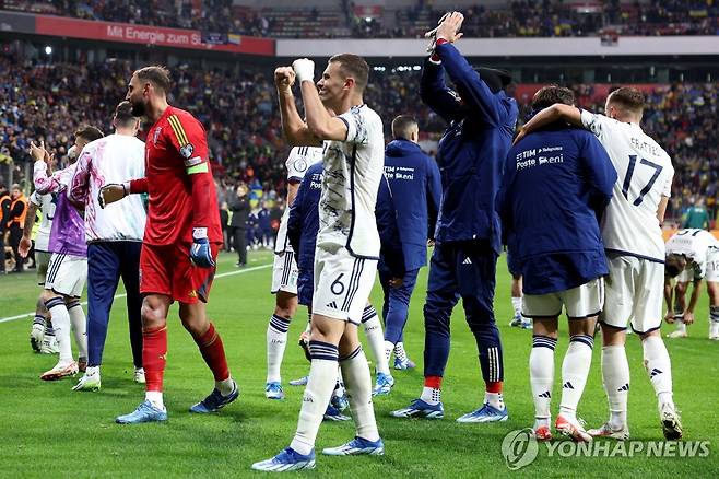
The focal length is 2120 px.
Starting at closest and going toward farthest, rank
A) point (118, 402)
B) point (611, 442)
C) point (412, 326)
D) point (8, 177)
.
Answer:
point (611, 442) < point (118, 402) < point (412, 326) < point (8, 177)

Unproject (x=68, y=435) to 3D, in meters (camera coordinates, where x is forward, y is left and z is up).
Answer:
(13.94, 1.91, -1.29)

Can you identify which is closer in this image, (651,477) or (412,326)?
(651,477)

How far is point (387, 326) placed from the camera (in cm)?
2008

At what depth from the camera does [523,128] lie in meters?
14.4

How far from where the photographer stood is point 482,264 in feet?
50.1

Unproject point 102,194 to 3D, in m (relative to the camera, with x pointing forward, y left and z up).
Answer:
(16.30, 1.98, 0.35)

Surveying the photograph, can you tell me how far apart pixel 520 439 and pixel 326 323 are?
218 centimetres

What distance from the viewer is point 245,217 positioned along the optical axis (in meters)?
58.7

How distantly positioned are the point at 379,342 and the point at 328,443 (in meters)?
4.46

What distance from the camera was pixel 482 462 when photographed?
12742 millimetres

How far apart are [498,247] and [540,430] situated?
1.85 metres

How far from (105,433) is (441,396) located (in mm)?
4639

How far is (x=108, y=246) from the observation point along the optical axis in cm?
1812

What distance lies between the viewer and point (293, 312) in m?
18.2

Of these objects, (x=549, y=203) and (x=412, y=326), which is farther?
(x=412, y=326)

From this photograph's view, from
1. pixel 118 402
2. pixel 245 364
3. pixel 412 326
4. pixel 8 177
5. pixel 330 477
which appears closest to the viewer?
pixel 330 477

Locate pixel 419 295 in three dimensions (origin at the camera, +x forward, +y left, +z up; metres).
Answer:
(40.78, -1.14, -1.08)

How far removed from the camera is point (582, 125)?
46.1 feet

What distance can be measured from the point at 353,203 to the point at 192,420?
331 cm

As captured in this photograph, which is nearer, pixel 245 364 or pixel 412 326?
pixel 245 364

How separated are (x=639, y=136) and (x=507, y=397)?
3.95 metres

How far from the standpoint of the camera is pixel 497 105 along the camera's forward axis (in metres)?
15.4
